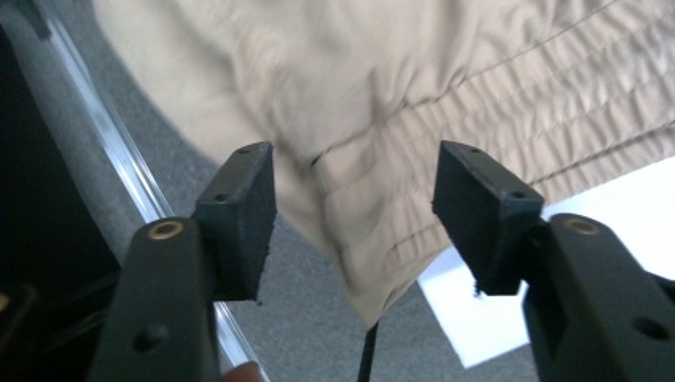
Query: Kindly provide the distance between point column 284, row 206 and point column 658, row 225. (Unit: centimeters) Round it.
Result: around 24 cm
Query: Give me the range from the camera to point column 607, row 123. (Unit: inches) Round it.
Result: around 8 in
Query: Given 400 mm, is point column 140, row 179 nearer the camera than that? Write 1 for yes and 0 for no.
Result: 0
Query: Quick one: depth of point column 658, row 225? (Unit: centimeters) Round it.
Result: around 22 cm
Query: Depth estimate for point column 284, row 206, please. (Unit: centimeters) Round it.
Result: around 24 cm
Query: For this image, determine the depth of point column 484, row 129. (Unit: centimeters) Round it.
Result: around 22 cm
